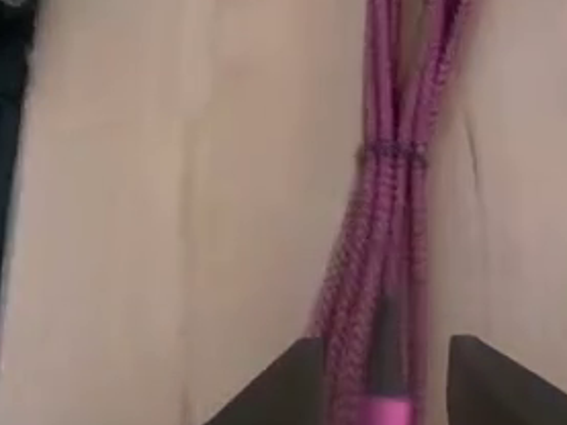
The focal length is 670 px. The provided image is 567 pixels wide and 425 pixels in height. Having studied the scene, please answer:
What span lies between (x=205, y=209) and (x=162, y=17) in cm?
5.9

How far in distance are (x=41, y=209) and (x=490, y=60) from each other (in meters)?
0.122

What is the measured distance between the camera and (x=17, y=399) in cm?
16.9

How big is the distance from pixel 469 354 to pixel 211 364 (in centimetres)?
7.6

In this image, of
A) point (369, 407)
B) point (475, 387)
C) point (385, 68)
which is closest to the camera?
point (475, 387)

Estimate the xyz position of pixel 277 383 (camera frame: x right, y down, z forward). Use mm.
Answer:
(-1, 22, 84)

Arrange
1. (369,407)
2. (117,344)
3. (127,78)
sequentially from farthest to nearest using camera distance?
1. (127,78)
2. (117,344)
3. (369,407)

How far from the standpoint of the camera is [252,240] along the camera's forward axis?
16.1 cm

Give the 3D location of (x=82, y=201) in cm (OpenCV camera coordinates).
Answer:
(-5.3, -0.3, 18.1)

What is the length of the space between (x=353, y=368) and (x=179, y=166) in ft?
0.252

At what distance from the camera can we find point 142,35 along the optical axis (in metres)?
0.190

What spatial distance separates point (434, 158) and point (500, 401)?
0.083 meters

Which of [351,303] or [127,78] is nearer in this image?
[351,303]

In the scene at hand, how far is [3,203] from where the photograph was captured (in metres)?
0.189

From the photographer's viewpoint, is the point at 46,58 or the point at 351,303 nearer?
the point at 351,303

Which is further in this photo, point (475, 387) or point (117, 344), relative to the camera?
point (117, 344)

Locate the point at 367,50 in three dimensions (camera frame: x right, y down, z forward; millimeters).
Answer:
(19, -36, 149)

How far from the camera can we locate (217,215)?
16.6 centimetres

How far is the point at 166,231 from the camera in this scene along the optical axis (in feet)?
0.556

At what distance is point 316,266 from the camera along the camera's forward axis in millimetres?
154

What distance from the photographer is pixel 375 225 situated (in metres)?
0.133

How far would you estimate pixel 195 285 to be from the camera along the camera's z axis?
16.3 centimetres
